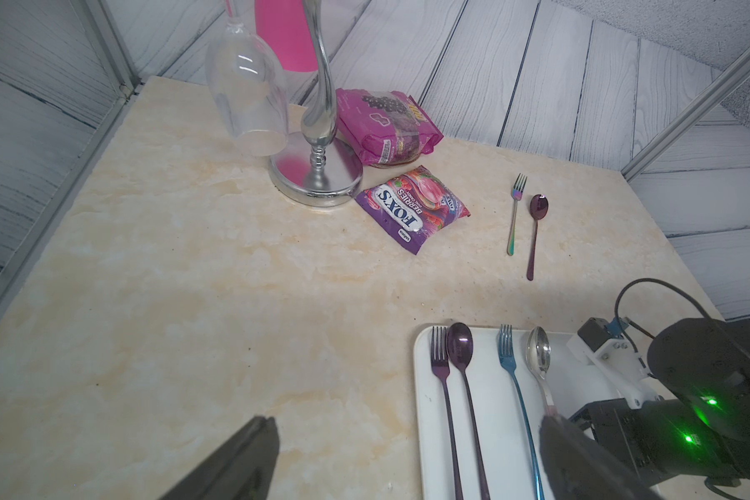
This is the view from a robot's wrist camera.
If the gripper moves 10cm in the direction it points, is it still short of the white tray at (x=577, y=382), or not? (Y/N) Y
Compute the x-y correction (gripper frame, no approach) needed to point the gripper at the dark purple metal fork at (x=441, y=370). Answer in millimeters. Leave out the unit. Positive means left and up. [-55, -175]
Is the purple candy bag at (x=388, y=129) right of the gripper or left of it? left
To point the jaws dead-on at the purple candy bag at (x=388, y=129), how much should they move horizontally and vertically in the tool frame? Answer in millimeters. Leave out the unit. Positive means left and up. [11, 60]
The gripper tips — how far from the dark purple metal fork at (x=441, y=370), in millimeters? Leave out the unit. 258
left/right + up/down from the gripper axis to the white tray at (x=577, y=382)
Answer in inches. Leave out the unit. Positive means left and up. [-9.9, -9.1]
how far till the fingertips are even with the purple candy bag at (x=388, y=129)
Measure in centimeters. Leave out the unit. 41.9
